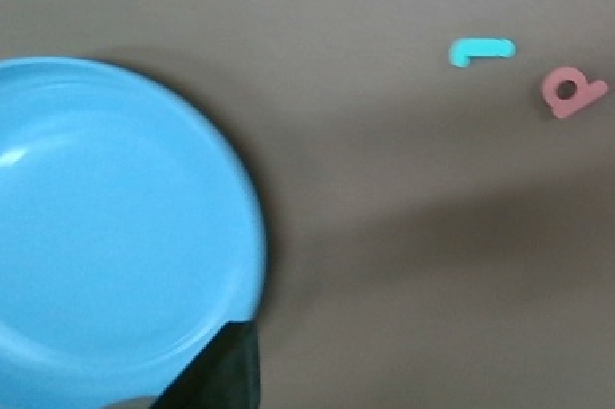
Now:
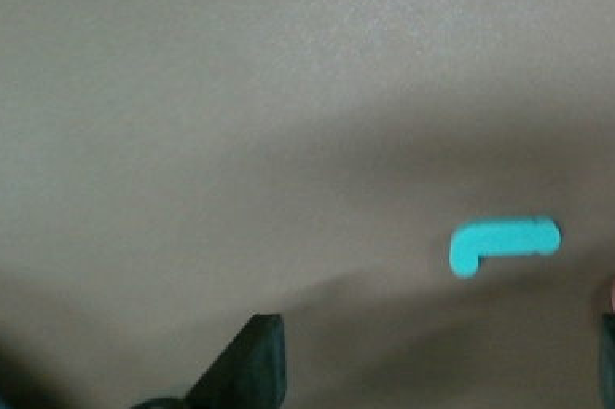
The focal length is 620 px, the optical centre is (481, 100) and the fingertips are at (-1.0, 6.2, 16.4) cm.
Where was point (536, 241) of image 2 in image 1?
[501, 49]
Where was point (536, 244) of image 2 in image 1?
[501, 51]
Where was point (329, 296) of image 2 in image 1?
[382, 79]
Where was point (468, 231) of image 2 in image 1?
[461, 42]
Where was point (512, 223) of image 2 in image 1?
[487, 39]
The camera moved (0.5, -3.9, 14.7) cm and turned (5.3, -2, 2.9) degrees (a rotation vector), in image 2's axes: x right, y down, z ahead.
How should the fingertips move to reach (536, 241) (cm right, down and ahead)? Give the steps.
Match in image 1: (501, 49)
Lens distortion: small
With the camera's turn undone = (501, 49) rotated by (-5.3, 2, -2.9) degrees = (521, 105)
Parallax in y = 105 - 241 = -136 px
Pixels from centre = 105 - 100 = 5 px
Depth = (focal length × move down - pixels from centre × move ahead) / parallax = (620 × (-3.9) - 5 × 14.7) / (-136) = (-2418 - 73.5) / (-136) = -2491.5 / (-136) = 18.3 cm
Right of the camera = (x - centre x) × depth / focal length = (536 - 481) × 18.3 / 620 = 1.6 cm
Down from the camera = (y - centre y) × depth / focal length = (241 - 100) × 18.3 / 620 = 4.2 cm
From the fingertips = (right, down, depth) - fingertips = (1.6, 4.2, 18.3) - (-1.0, 6.2, 16.4) = (2.6, -2.0, 1.9) cm
Is that point where the fingertips would close? no
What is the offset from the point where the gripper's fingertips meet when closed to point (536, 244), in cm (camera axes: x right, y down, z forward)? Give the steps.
Match in image 1: (501, 51)
Lens distortion: small
With the camera's turn undone = (501, 51) rotated by (-5.3, 2, -2.9) degrees = (522, 107)
Parallax in y = 107 - 244 = -137 px
Pixels from centre = 107 - 100 = 7 px
Depth = (focal length × move down - pixels from centre × move ahead) / parallax = (620 × (-3.9) - 7 × 14.7) / (-137) = (-2418 - 102.9) / (-137) = -2520.9 / (-137) = 18.4 cm
Right of the camera = (x - centre x) × depth / focal length = (536 - 481) × 18.4 / 620 = 1.6 cm
Down from the camera = (y - centre y) × depth / focal length = (244 - 100) × 18.4 / 620 = 4.3 cm
From the fingertips = (right, down, depth) - fingertips = (1.6, 4.3, 18.4) - (-1.0, 6.2, 16.4) = (2.6, -1.9, 2.0) cm
Is that point where the fingertips would close? no
